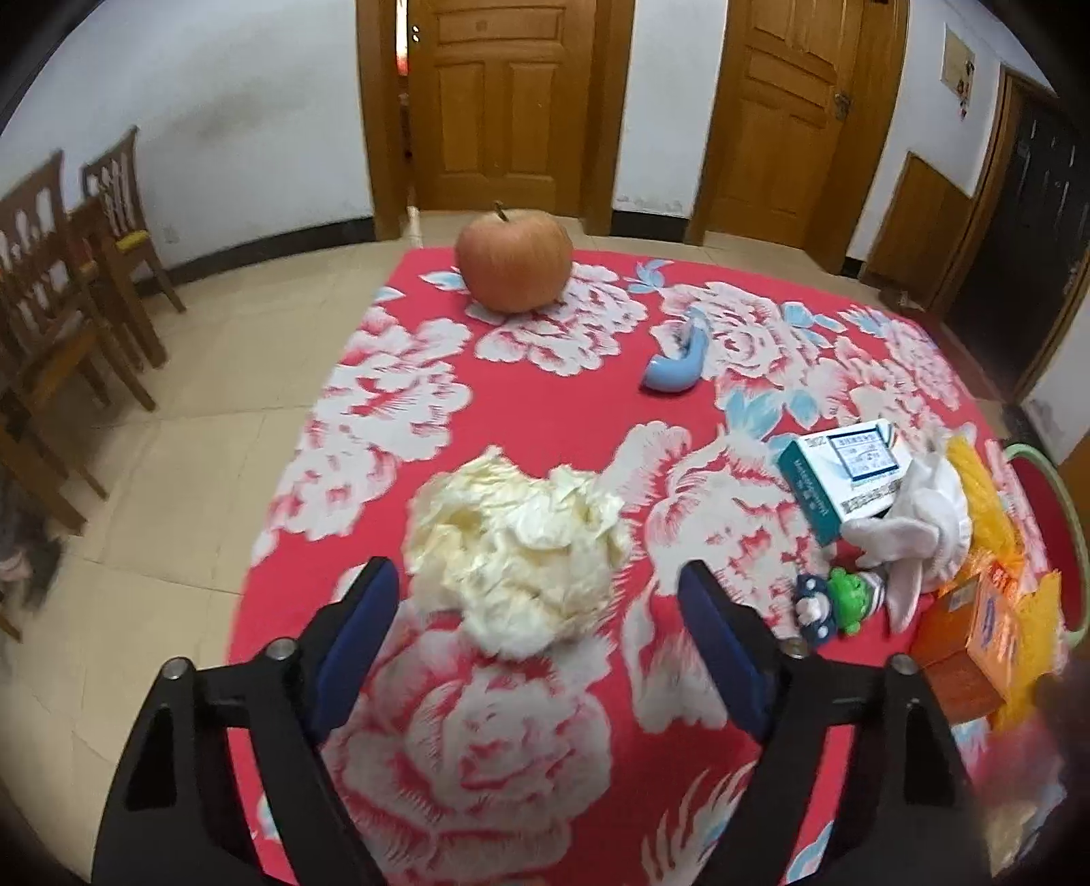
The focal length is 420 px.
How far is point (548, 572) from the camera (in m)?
0.11
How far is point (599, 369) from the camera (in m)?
0.22
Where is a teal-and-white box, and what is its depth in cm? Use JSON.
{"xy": [842, 474], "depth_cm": 15.7}
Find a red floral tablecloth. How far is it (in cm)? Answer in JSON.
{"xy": [518, 409], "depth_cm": 19.9}
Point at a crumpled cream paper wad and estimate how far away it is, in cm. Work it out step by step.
Pixel: (522, 549)
Edges: (491, 654), (532, 476)
Size in pixels = sqrt((532 - 491)^2 + (654 - 476)^2) = 183 px
Actual size: about 5.1 cm
Distance = focal length * actual size / size in pixels = 420 * 5.1 / 183 = 11.7 cm
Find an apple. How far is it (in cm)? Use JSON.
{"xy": [515, 260], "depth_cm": 21.1}
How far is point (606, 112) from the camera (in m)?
1.18
